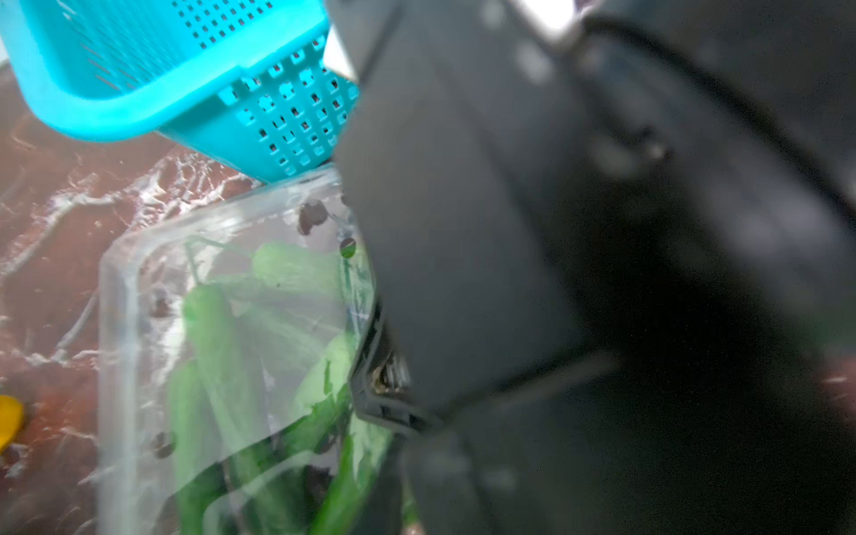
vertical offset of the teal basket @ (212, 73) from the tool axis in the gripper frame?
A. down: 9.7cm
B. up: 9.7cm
B
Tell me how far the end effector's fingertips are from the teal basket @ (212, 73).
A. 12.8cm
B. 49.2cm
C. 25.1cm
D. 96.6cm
A
